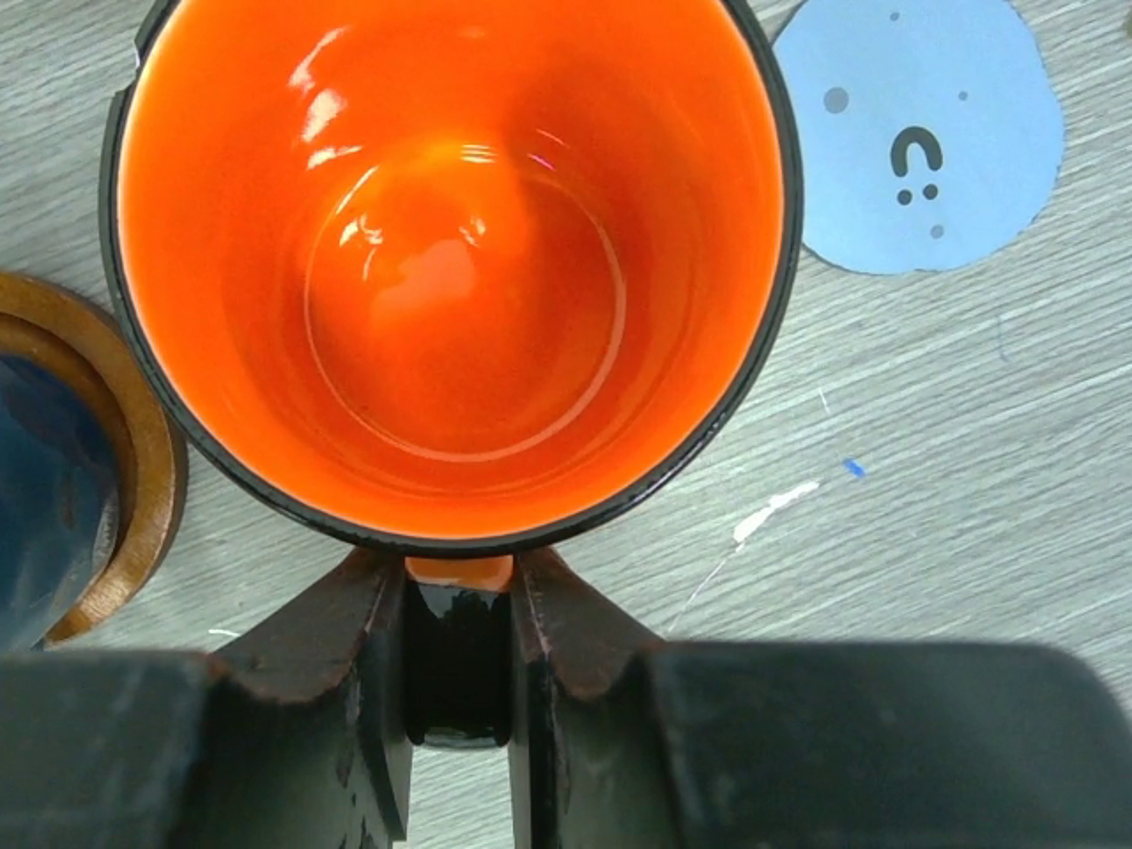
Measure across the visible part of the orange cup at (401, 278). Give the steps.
Physical size ≈ 8.5 cm
Opposite edges: (110, 278), (789, 278)
Size in pixels = 789 - 110 = 679 px
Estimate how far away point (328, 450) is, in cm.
12.6
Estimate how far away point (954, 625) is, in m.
0.24
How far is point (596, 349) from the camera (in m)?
0.14
